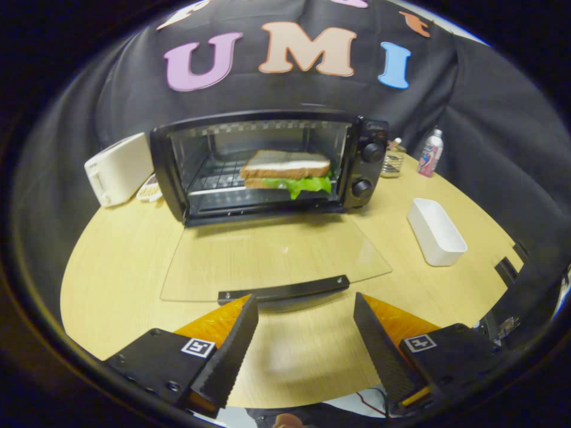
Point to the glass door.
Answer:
[272, 255]

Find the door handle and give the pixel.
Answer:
(283,289)

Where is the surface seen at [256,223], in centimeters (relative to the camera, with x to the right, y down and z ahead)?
(-4.8, 1.8, 31.0)

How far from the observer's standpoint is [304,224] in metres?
0.312

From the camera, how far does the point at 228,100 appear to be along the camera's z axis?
0.542 m

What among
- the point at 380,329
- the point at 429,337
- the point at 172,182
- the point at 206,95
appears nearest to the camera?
the point at 429,337

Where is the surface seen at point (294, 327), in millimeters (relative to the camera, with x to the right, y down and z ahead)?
(6, 140, 178)

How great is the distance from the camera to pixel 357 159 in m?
0.258

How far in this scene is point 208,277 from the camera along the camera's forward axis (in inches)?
8.90

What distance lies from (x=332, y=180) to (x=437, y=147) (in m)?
0.468

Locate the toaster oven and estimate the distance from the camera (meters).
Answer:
(269, 163), 0.247 meters

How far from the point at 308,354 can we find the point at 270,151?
0.319 m

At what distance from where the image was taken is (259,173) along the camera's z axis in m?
0.237

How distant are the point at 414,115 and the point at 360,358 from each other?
102.9 cm

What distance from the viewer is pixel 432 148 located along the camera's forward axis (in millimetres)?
461

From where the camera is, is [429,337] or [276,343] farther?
[276,343]

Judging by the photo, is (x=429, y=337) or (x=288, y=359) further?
(x=288, y=359)

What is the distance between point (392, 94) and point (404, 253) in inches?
30.86

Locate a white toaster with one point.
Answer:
(118, 168)

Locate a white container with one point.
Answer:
[436,230]

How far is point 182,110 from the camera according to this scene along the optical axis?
20.74 inches

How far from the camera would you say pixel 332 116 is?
0.704 ft
